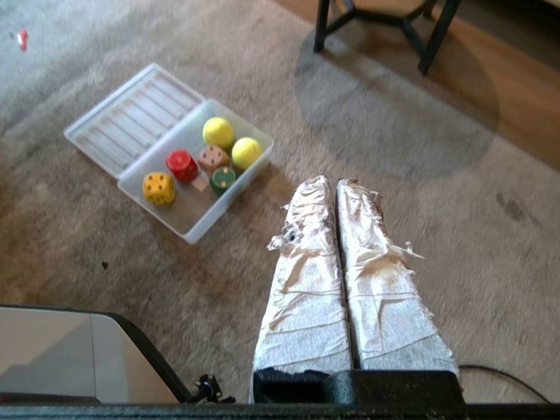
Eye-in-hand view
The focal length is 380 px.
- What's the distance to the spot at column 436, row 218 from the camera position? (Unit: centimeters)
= 79.5
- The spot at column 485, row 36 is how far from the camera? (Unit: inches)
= 40.4
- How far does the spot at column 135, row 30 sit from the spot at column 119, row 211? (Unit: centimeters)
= 51.7
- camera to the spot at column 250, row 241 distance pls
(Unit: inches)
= 30.6
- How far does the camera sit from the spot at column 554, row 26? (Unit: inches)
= 41.3
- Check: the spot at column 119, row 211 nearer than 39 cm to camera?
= No
